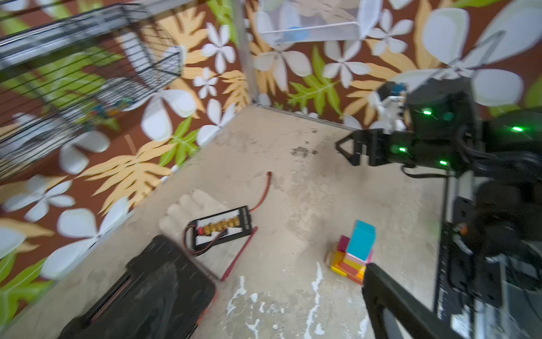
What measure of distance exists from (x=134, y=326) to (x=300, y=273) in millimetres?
375

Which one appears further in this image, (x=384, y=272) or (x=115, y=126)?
(x=115, y=126)

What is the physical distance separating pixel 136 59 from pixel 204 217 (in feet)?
1.349

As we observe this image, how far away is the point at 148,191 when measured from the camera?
0.614 metres

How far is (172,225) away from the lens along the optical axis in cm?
48.8

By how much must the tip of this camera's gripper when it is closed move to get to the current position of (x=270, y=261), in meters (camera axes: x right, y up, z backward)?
(0.003, -0.142, -0.319)

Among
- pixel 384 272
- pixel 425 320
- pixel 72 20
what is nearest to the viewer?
pixel 425 320

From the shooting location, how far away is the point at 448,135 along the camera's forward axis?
26.4 centimetres

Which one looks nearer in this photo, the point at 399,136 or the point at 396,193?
the point at 399,136

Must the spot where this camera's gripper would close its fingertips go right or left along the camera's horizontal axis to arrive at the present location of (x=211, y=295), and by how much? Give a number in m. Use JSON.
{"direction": "left", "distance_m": 0.108}

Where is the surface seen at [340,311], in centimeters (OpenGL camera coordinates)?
(12.9, -24.4, -34.3)

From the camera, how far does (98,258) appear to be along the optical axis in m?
0.478

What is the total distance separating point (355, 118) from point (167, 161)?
672 mm

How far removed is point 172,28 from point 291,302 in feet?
2.294

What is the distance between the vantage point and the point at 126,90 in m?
0.472

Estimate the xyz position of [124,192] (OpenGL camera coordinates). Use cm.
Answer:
(-42.6, -6.9, -55.6)

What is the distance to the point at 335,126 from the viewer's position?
2.181ft

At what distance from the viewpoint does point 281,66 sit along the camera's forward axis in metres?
0.720

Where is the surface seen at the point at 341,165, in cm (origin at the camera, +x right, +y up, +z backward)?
(20.8, 0.3, -55.2)

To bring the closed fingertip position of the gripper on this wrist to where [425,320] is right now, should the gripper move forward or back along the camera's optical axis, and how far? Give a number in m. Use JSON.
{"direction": "back", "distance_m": 0.033}

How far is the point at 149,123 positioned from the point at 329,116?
0.620 m

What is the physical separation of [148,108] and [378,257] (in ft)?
2.215

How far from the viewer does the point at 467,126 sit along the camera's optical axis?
247 millimetres

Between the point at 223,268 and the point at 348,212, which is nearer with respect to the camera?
the point at 223,268

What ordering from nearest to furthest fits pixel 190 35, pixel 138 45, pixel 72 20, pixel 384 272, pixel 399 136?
pixel 384 272, pixel 399 136, pixel 72 20, pixel 138 45, pixel 190 35

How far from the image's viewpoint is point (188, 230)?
451 mm

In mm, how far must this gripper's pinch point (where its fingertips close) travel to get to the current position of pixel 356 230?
241
